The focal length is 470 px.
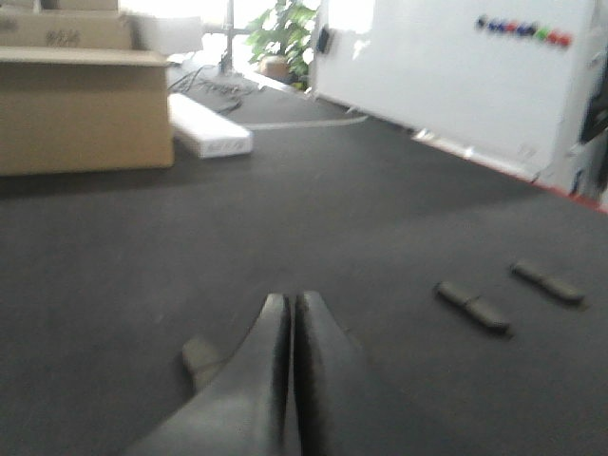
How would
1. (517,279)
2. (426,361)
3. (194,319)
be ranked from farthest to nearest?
(517,279), (194,319), (426,361)

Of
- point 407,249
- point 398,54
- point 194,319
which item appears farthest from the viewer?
point 398,54

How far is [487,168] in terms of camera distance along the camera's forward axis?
3.896 ft

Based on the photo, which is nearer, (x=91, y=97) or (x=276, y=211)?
(x=276, y=211)

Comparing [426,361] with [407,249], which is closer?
[426,361]

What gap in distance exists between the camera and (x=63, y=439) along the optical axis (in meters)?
0.395

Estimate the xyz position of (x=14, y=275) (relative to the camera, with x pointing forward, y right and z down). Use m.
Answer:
(0.620, -0.363, 0.090)

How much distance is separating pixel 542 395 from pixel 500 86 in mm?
938

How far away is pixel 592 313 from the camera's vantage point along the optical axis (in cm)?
61.3

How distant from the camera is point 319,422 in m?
0.071

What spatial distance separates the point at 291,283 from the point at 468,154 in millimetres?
901

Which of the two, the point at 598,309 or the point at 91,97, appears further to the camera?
the point at 91,97

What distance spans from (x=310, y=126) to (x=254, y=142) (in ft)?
0.930

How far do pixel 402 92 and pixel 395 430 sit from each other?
158.5cm

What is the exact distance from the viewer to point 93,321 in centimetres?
54.0

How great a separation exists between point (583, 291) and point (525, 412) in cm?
29.4

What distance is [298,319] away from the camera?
0.109 m

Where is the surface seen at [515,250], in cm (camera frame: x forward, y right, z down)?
(76.9, 36.5, 7.0)

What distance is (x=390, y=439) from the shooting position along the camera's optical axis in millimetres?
66

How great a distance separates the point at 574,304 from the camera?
0.626m

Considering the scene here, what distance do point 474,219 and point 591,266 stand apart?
20.2 cm

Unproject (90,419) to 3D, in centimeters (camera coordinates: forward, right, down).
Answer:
(41.6, -17.6, 18.6)

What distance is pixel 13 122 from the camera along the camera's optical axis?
90.3 cm
